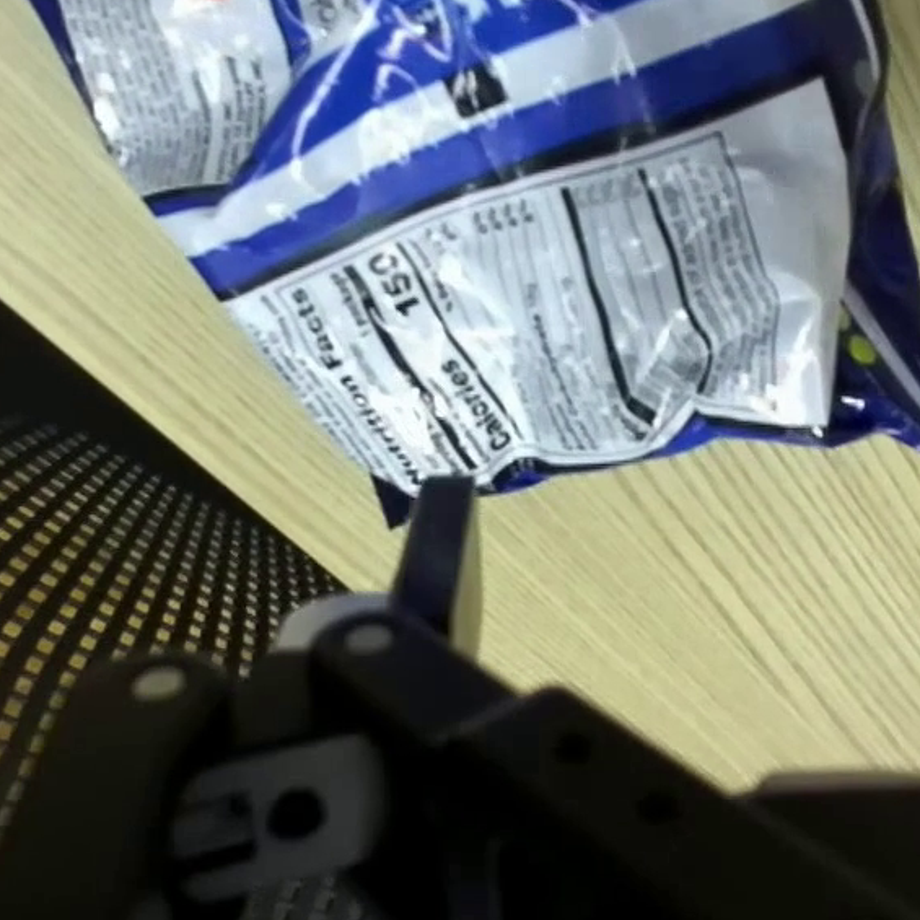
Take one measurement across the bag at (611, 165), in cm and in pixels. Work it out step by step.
True span ≈ 12.0 cm
Opposite edges: (202, 276), (881, 92)
Span in the image = √((881 − 202)² + (276 − 92)²) = 703 px
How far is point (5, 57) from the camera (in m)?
0.225
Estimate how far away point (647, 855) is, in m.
0.079
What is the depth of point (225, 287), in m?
0.214
